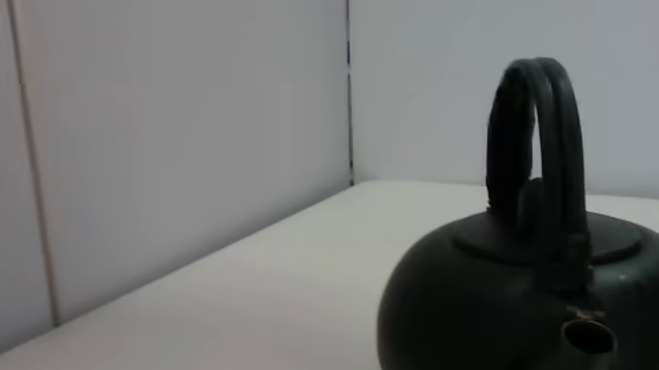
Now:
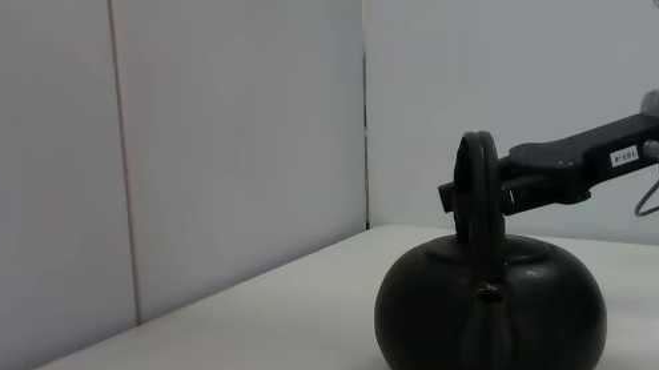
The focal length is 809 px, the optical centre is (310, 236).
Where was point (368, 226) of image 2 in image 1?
[352, 181]
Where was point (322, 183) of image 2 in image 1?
[293, 134]
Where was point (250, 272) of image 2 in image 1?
[205, 248]
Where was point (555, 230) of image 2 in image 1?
hidden
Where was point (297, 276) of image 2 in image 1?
[264, 253]
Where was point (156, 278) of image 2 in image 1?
[76, 266]
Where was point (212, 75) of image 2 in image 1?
out of view
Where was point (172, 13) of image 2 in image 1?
out of view
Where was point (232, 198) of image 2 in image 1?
[178, 157]
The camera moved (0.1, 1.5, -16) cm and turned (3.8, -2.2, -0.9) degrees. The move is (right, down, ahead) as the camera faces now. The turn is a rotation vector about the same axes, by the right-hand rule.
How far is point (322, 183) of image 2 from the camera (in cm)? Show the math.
Match in image 1: (293, 134)
Lens distortion: small
Without the rotation = (293, 134) rotated by (-3.8, 2.2, 0.9) degrees = (325, 188)
Parallax in y = 188 - 183 = 5 px, too small to triangulate
Depth ≈ 89.1 cm
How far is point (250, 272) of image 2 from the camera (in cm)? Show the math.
Match in image 1: (205, 248)
Lens distortion: small
Without the rotation = (205, 248) rotated by (-3.8, 2.2, 0.9) degrees = (236, 300)
Parallax in y = 300 - 272 = 28 px
Pixels from centre = 300 - 236 = 64 px
Depth = (focal length * move down - pixels from centre * move ahead) / parallax = (809 * 1.5 - 64 * (-16)) / 28 = (1213.5 - (-1024)) / 28 = 2237.5 / 28 = 79.9 cm
